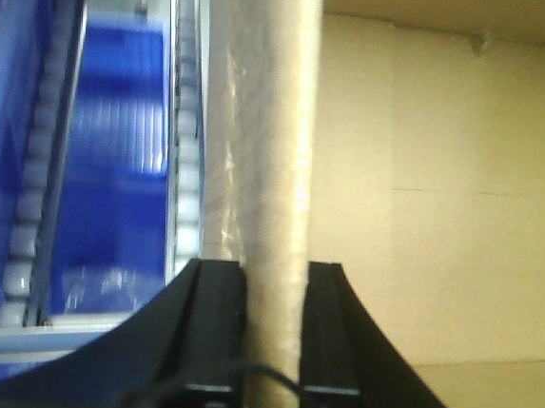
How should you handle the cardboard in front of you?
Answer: Hold it gently but securely, so that it doesn't bend, crush or tear.
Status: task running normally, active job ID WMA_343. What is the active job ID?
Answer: WMA_343
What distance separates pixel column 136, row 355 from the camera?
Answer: Roughly 75 millimetres
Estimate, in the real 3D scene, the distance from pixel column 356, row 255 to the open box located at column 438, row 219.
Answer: Roughly 75 millimetres
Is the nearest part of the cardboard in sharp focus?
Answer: No, the nearest edge of the cardboard looks blurry.
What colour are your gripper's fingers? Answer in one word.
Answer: Black
